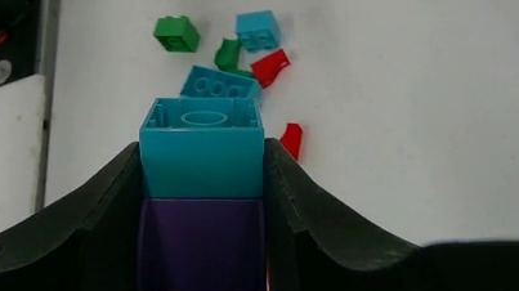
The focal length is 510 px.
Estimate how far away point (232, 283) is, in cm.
12.7
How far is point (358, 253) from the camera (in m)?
0.070
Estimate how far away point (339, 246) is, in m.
0.073
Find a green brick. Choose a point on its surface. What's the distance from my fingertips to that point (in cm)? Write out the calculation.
Where the fingertips would meet: at (206, 152), depth ≈ 14.9 cm
Green brick: at (177, 34), depth ≈ 46.4 cm
Forward = object depth - fingertip depth = 46.4 - 14.9 = 31.5 cm
Right of the fingertips ≈ -3.7 cm
Down from the fingertips ≈ -6.7 cm
Straight-line distance = sqrt(forward^2 + right^2 + down^2) = sqrt(31.5^2 + (-3.7)^2 + (-6.7)^2) = 32.4 cm
